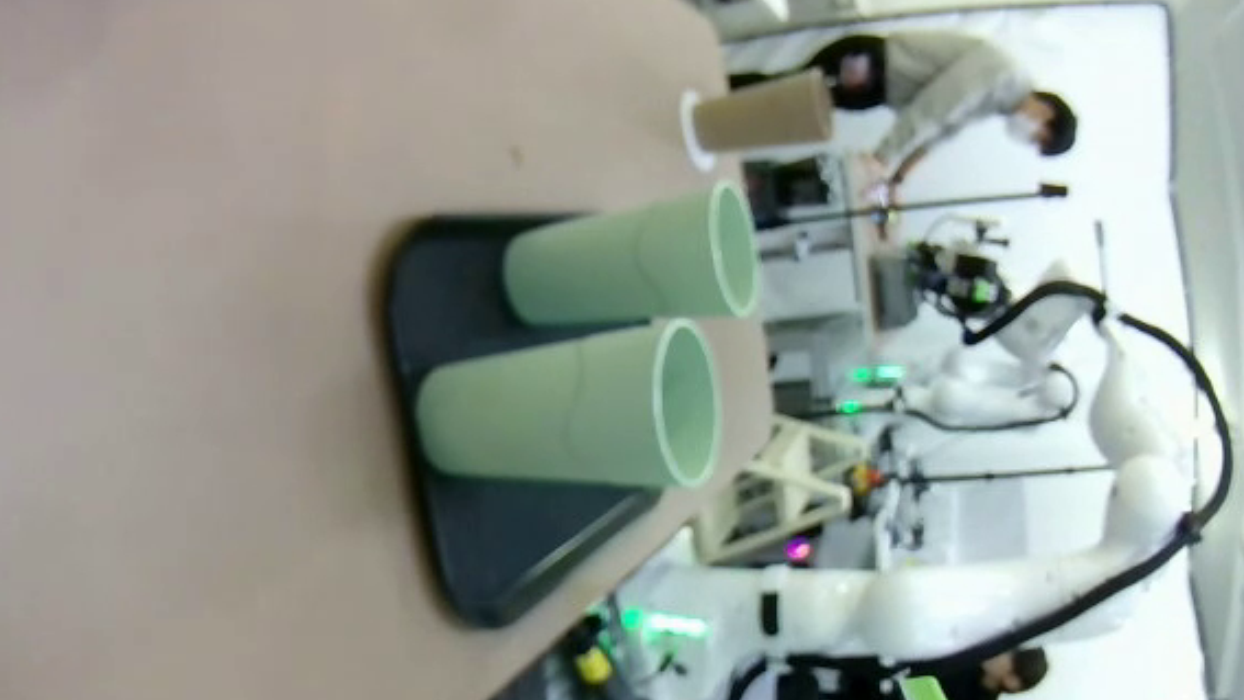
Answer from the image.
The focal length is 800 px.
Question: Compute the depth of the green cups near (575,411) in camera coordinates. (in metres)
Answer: Approximately 0.401 m.

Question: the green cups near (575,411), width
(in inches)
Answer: Approximately 2.9 in.

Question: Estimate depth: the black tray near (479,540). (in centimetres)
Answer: Approximately 50.5 cm.

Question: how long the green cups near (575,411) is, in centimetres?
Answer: Approximately 17.7 cm.

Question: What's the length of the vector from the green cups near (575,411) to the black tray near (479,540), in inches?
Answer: Approximately 5.8 in.

